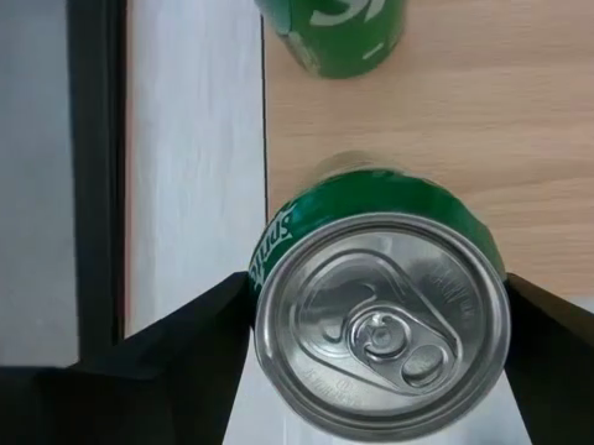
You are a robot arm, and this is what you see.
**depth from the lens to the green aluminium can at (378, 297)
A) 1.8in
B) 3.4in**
B)

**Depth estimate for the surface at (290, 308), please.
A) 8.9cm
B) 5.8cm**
A)

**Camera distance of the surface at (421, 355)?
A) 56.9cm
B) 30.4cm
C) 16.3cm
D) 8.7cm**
D)

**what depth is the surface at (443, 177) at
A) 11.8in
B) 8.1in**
B)

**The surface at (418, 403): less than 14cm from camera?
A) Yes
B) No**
A)

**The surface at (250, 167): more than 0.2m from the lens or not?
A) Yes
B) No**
A)

